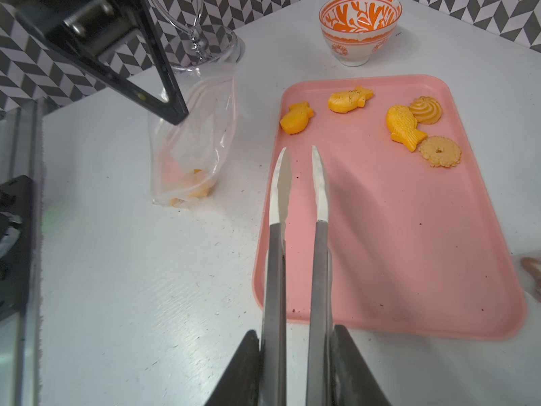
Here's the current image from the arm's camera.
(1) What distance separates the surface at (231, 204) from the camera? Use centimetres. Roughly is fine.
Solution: The surface at (231, 204) is at a depth of 27 centimeters.
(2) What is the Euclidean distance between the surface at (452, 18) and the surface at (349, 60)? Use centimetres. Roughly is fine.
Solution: A string stretched from the surface at (452, 18) to the surface at (349, 60) would measure 25 centimeters.
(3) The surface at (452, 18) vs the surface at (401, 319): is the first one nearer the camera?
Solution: Nope.
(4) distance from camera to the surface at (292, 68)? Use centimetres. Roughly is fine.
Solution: The surface at (292, 68) has a depth from the camera of 40 centimeters.
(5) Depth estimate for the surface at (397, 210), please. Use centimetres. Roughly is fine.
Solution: The distance from the camera to the surface at (397, 210) is 23 centimeters.
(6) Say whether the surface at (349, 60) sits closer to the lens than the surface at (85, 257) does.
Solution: Nope.
